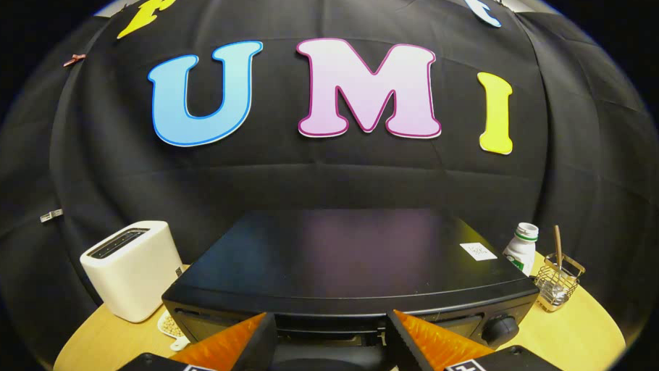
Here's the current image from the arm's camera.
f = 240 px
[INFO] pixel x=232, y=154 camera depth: 53.1 cm
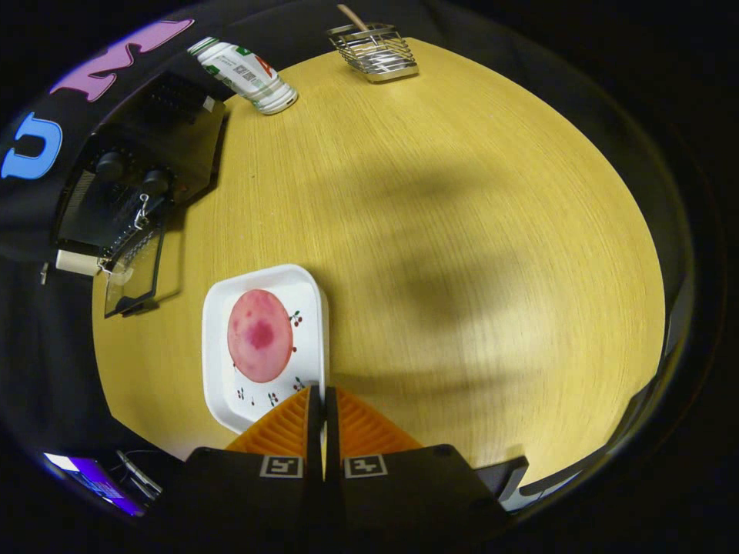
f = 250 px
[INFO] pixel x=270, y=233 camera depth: 22.1 cm
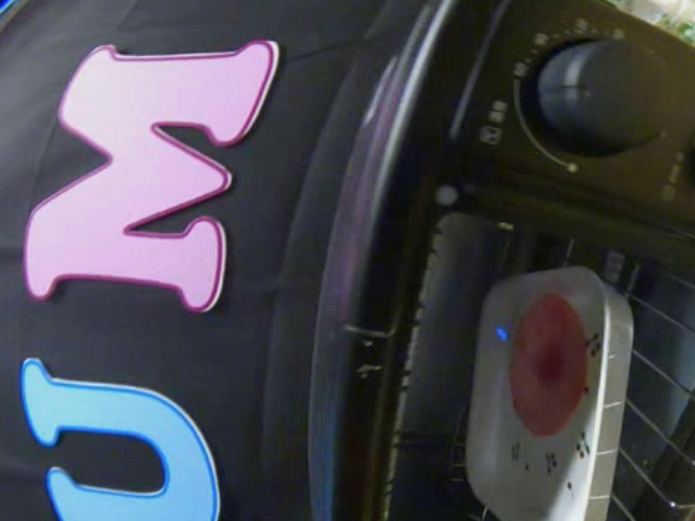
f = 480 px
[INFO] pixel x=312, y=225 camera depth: 58.2 cm
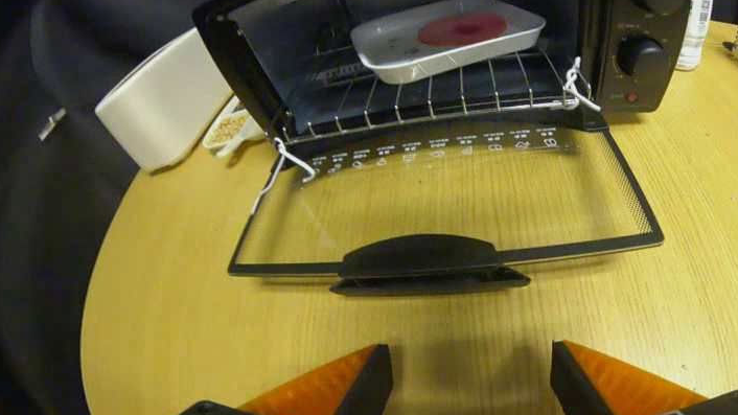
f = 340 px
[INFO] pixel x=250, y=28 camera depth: 21.8 cm
